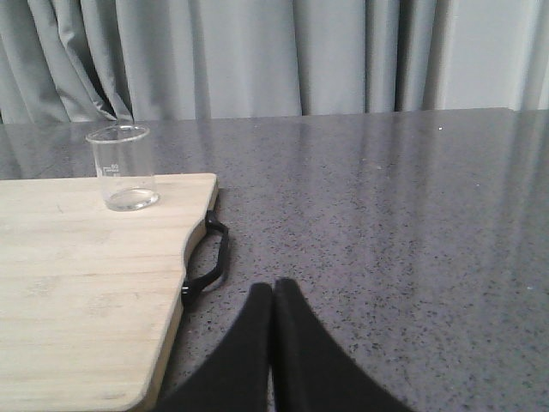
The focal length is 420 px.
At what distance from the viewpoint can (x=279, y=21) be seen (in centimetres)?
67.8

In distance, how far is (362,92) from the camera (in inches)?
28.57

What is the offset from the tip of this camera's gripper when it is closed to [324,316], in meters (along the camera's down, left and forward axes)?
(0.038, -0.027, 0.128)

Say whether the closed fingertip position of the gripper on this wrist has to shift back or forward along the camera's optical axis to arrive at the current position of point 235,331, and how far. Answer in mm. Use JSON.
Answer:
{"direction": "back", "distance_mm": 31}

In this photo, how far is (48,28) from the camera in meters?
0.661

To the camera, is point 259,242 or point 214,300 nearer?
point 214,300

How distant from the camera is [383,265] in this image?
293 mm

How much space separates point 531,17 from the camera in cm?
66.3

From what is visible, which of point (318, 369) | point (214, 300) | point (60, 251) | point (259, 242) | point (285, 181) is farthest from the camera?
point (285, 181)

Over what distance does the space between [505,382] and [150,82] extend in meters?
0.672

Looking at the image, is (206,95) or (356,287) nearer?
(356,287)

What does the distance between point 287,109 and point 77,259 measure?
519 mm

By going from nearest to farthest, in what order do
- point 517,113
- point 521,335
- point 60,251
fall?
point 521,335 < point 60,251 < point 517,113

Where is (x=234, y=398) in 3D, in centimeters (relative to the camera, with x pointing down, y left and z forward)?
(3.0, 0.6, 6.4)

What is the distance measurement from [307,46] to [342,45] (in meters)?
0.060

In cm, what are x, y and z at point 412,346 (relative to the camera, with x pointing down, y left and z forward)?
(7.8, -7.0, 22.1)

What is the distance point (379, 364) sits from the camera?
0.689ft

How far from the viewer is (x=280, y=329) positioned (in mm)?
89

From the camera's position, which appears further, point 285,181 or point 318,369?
point 285,181

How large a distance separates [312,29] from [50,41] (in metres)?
0.422

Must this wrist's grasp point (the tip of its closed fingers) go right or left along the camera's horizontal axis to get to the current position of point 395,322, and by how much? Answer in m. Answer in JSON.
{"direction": "right", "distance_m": 0.066}

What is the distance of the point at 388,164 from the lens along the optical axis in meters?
0.486

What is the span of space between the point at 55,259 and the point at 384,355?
0.703ft

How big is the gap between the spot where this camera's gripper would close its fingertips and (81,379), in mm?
117

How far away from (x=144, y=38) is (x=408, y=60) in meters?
0.439

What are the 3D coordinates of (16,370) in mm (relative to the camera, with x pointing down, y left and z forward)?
(77, 116, 188)

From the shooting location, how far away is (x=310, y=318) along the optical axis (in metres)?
0.091
